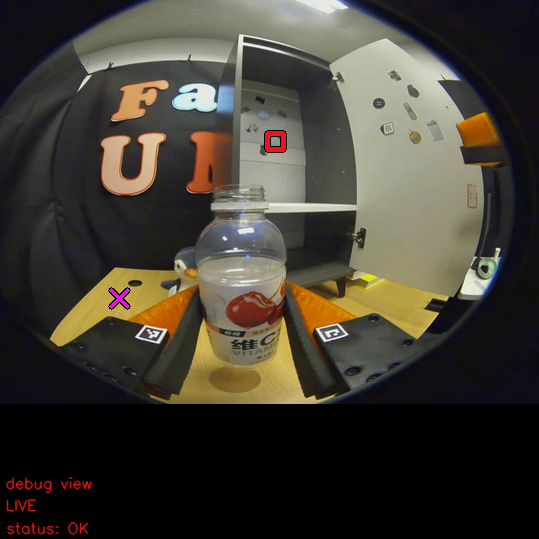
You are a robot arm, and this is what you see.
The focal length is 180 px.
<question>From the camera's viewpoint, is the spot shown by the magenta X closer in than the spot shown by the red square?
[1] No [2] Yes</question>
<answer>2</answer>
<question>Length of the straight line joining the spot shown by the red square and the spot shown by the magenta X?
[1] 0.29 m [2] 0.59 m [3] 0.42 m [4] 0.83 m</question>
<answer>4</answer>
